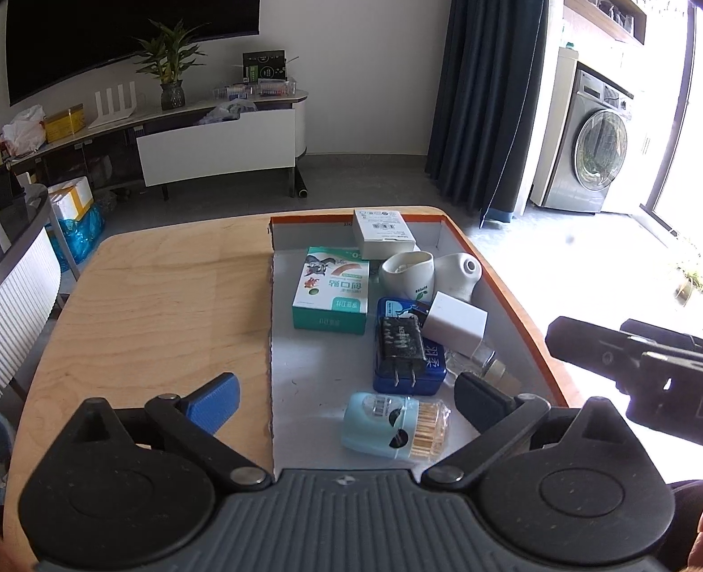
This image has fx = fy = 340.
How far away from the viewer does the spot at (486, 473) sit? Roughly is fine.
approximately 6cm
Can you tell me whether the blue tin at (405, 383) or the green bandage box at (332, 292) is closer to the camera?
the blue tin
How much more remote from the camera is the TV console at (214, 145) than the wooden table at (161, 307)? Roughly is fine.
approximately 69cm
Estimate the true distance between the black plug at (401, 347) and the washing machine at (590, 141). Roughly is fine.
approximately 174cm
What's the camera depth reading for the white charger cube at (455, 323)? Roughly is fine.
approximately 24cm
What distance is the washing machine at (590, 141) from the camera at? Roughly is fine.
approximately 125cm
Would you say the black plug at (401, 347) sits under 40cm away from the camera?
yes
